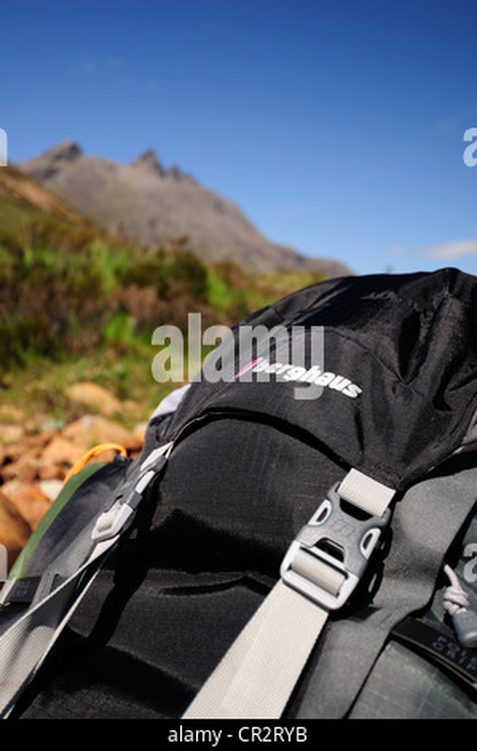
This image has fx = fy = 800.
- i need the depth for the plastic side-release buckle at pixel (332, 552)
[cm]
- 41.8 centimetres
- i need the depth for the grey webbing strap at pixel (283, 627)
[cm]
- 39.4 centimetres
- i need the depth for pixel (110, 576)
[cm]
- 48.4 centimetres
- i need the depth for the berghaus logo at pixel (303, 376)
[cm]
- 49.3 centimetres
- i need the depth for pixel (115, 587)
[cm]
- 47.3 centimetres
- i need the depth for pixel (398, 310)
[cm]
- 54.2 centimetres
